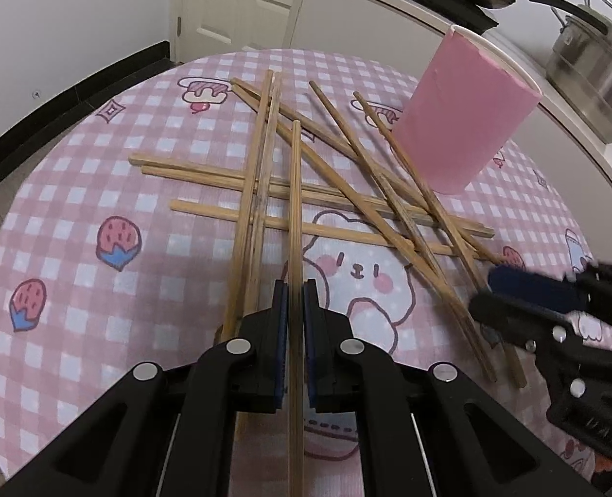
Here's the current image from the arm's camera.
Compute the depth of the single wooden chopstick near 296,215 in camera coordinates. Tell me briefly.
About 15.6 cm from the camera.
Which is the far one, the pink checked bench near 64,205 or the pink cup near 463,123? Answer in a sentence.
It would be the pink cup.
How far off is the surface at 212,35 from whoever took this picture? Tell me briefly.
109.2 cm or so.
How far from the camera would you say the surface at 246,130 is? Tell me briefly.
19.5 cm from the camera.
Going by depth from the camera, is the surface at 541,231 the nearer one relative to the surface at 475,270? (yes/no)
no
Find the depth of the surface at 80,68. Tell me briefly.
88.6 cm, roughly.
